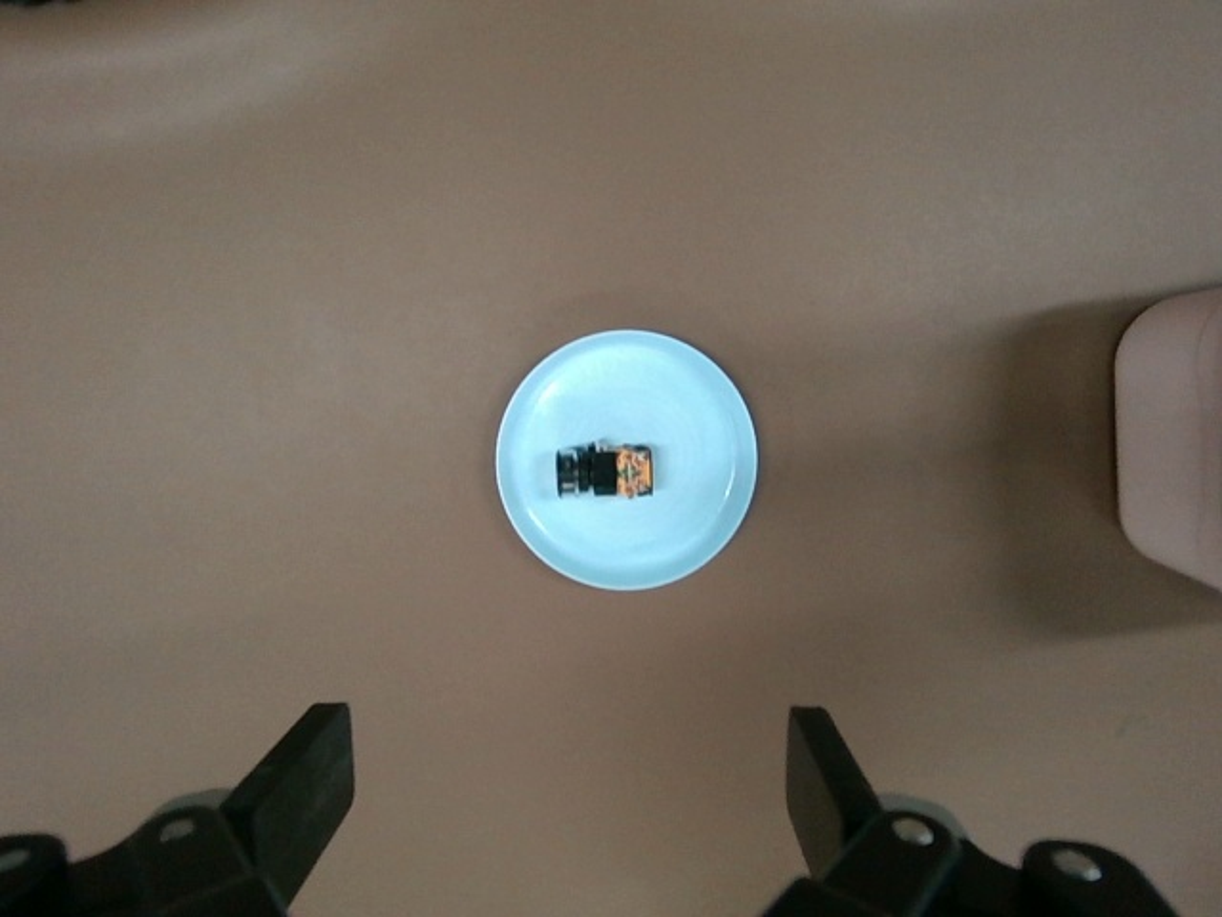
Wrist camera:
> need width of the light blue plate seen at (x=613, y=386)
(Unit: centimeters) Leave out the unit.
19
